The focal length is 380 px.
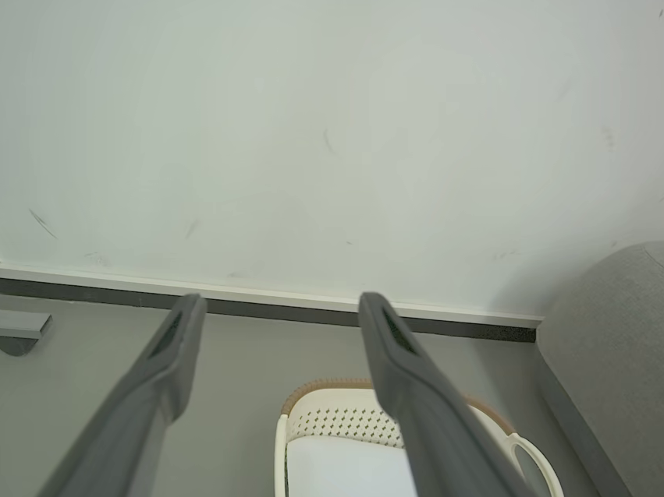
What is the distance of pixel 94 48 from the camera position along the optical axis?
1.596 feet

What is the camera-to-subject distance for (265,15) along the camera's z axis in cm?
50.1

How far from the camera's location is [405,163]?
635 mm

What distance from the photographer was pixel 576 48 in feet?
1.886

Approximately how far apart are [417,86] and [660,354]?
1.521ft

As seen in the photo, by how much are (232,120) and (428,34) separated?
0.289m

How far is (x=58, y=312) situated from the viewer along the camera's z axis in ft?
2.152

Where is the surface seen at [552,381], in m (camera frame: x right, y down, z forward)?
(0.365, 0.223, 0.674)

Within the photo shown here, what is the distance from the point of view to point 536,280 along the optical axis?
2.624ft

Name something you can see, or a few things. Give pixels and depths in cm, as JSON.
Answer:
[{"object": "basket", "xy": [342, 421], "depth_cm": 51.7}]

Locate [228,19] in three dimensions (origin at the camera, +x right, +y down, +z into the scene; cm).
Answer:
(-13.5, -30.0, 49.6)

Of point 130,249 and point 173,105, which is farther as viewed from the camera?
point 130,249

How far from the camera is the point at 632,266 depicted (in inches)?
23.38

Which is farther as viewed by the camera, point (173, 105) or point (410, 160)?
point (410, 160)

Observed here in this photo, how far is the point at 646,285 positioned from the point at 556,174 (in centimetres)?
21.4

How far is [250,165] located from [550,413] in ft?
2.262

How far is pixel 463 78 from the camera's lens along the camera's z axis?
0.577m
